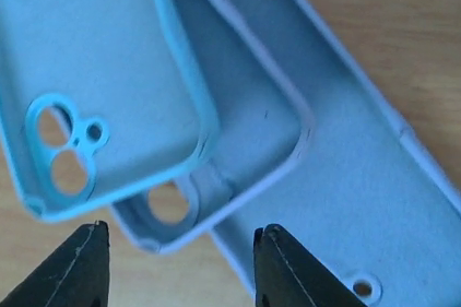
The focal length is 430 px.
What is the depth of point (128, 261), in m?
0.176
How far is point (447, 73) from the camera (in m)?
0.141
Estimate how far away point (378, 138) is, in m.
0.140
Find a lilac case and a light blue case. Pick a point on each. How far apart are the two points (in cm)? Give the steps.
Lilac case: pixel (369, 201), depth ≈ 14.2 cm
Light blue case: pixel (80, 37), depth ≈ 15.5 cm
Gap in the image plane ≈ 11.4 cm
Depth gap = 15.5 - 14.2 = 1.3 cm
Total distance = √(gap in the image plane² + depth gap²) = √(11.4² + 1.3²) = 11.5 cm
